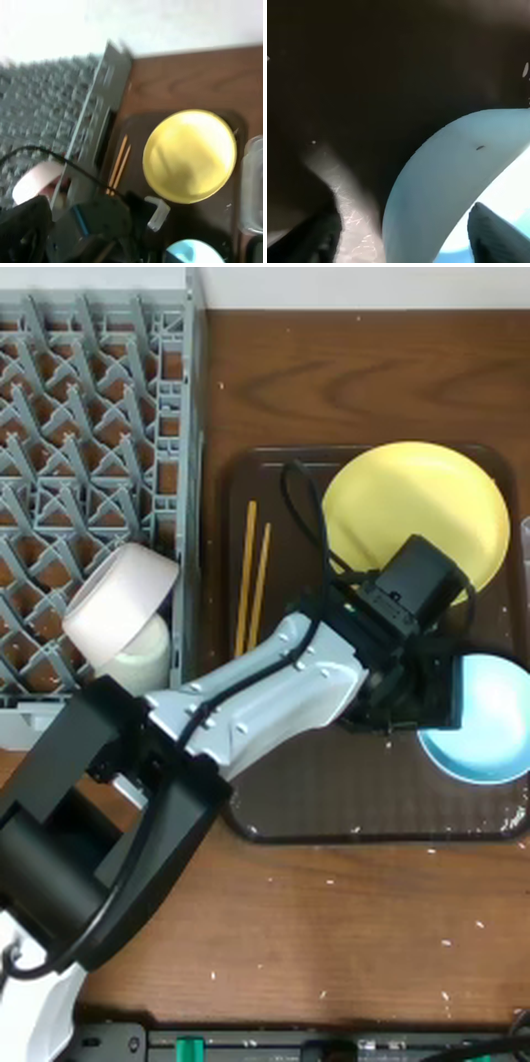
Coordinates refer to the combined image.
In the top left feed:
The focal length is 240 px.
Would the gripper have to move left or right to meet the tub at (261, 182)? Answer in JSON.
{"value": "right"}
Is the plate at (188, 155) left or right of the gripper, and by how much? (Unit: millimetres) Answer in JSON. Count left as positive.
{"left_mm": -45}
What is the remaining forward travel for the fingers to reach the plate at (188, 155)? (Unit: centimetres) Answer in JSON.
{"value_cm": 34.4}
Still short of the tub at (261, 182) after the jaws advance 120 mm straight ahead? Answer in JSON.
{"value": true}
